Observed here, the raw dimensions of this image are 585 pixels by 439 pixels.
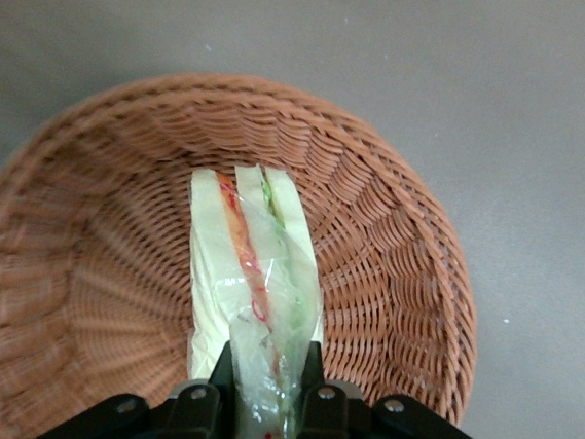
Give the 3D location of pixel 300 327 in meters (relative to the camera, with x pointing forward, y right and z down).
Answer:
(0.145, 0.003, 0.040)

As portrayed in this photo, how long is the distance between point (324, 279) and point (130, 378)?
0.15 metres

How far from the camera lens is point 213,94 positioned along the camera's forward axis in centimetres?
20.7

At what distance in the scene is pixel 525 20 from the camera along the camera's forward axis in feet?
0.81

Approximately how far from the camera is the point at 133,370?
27.1 cm

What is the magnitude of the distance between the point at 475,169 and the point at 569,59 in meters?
0.09

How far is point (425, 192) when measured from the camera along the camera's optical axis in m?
0.20

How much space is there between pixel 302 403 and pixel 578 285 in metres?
0.23

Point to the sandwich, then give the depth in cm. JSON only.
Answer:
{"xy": [254, 280], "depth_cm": 15.5}

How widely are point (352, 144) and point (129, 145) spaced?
0.423 ft

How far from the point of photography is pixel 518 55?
9.75 inches

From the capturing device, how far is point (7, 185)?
22.0 centimetres

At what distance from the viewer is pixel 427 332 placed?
0.742 feet

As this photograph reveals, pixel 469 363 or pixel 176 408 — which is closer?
pixel 176 408

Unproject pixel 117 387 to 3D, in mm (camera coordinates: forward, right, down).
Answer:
(274, -121, 116)

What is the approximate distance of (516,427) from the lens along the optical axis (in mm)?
271

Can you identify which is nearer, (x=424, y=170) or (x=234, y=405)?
(x=234, y=405)

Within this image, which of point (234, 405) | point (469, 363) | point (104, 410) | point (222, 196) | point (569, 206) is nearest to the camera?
point (104, 410)
